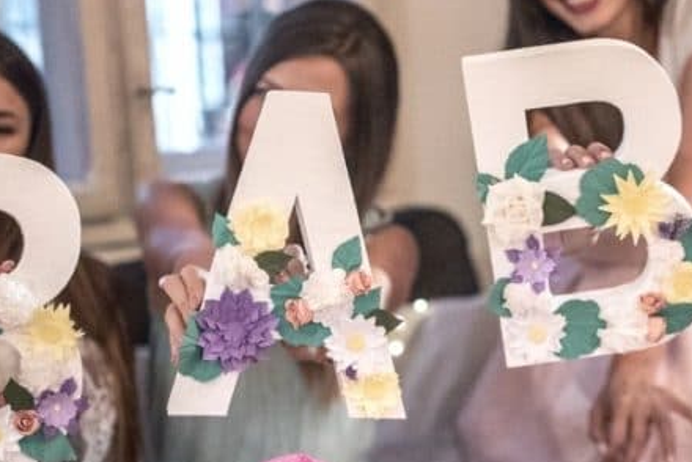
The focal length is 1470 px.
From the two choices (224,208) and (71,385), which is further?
(224,208)

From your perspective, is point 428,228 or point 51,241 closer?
point 51,241

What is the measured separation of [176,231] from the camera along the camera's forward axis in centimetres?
235

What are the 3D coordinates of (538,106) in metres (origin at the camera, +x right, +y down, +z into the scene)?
(0.22, -0.14, 1.69)

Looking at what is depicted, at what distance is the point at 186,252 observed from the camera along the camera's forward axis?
2310 millimetres

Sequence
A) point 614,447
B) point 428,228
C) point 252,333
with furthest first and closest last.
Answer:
1. point 428,228
2. point 614,447
3. point 252,333

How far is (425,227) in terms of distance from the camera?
2.55 m

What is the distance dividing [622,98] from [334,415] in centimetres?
77

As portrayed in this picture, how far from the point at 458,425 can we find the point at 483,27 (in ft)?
2.36

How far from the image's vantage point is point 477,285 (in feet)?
8.45

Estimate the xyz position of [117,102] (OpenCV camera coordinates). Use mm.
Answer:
(-403, -225, 2667)

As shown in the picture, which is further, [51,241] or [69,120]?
[69,120]

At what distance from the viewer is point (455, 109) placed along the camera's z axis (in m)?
2.66

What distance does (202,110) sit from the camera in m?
2.67

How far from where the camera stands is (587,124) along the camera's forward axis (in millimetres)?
2181

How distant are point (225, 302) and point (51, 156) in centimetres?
57

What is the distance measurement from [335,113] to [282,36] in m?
0.15

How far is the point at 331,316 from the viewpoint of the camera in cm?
166

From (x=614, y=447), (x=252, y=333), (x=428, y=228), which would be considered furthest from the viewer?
(x=428, y=228)

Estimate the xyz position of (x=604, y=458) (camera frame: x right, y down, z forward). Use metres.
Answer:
(0.38, 0.34, 2.15)

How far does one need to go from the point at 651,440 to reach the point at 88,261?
86 cm

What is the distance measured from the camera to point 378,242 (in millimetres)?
2346

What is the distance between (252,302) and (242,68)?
37.9 inches
